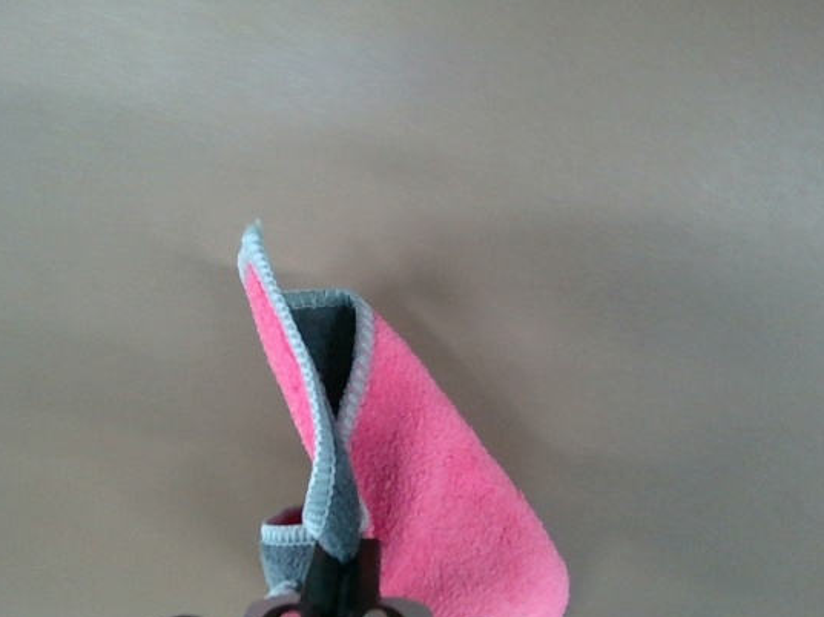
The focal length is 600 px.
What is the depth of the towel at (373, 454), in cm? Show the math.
Real size ~ 6.7 cm
Opposite edges: (261, 541), (447, 399)
Size in pixels = sqrt((447 - 261)**2 + (541 - 399)**2) = 234 px
Depth = focal length * real size / size in pixels = 600 * 6.7 / 234 = 17.2 cm
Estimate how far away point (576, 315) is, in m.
0.233
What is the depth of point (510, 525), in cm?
18.5
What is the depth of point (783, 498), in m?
0.253
